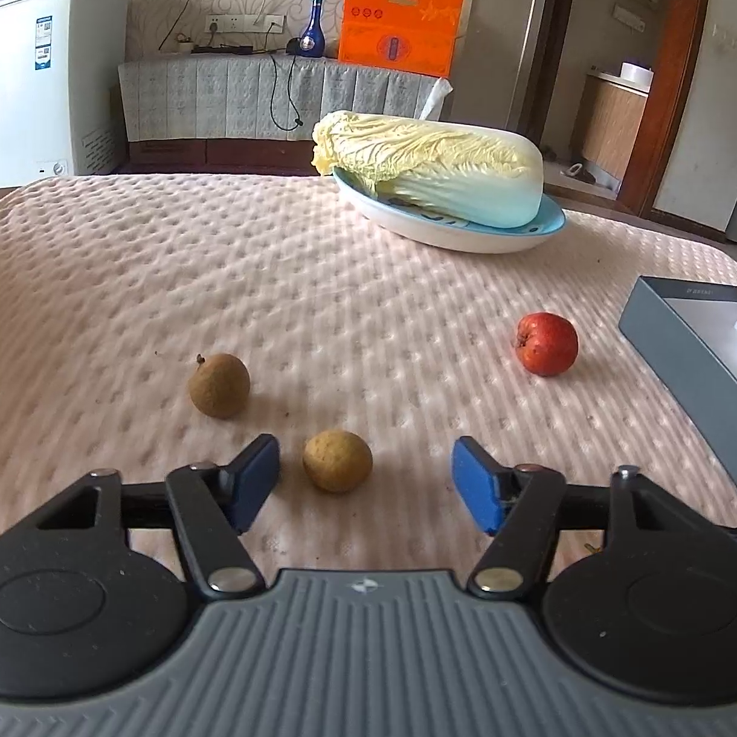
Q: At what distance from the camera does the yellowish-brown round fruit @ 336,456 appear, in inches?
A: around 6.0 inches
Q: Looking at the picture, what's the actual width of the yellowish-brown round fruit @ 336,456, in inches?
A: around 0.9 inches
Q: Say the depth of the red fruit @ 547,344. In inches, please.
A: around 8.5 inches
